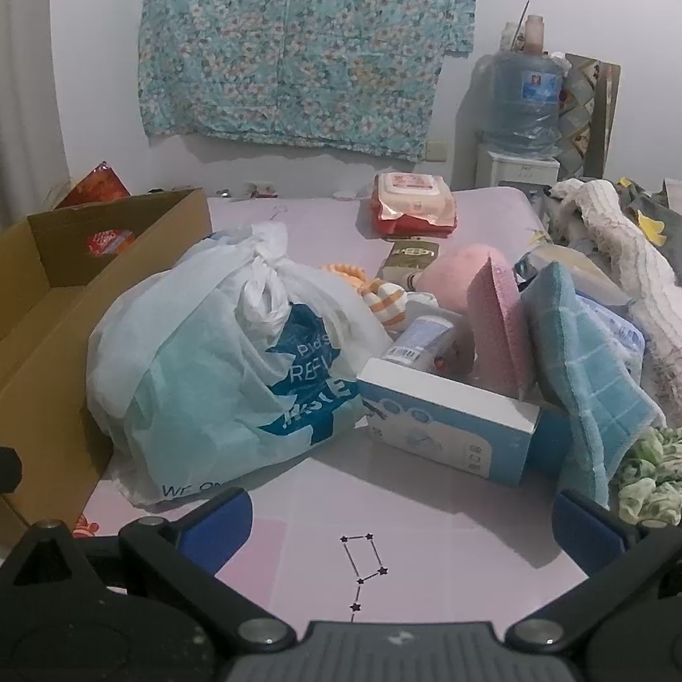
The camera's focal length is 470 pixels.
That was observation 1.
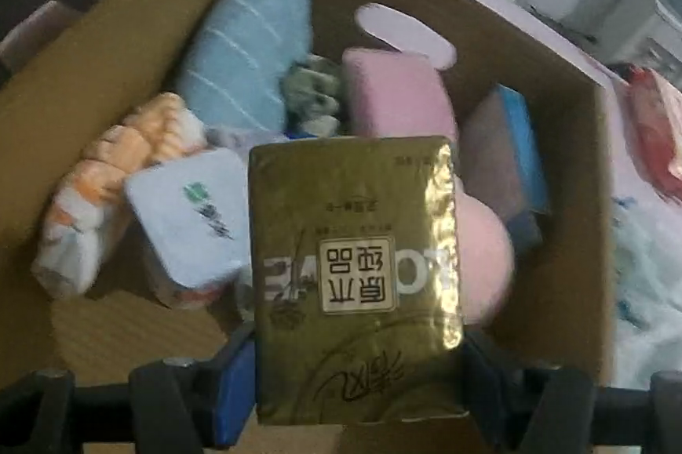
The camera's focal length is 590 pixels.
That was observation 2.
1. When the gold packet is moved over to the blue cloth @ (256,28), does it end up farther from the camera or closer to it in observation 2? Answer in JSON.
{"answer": "farther"}
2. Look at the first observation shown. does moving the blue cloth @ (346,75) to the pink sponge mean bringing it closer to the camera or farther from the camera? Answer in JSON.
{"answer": "closer"}
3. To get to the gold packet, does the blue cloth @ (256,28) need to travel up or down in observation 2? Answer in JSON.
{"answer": "down"}
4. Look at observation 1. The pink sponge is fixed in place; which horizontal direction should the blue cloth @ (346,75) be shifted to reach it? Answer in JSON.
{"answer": "right"}
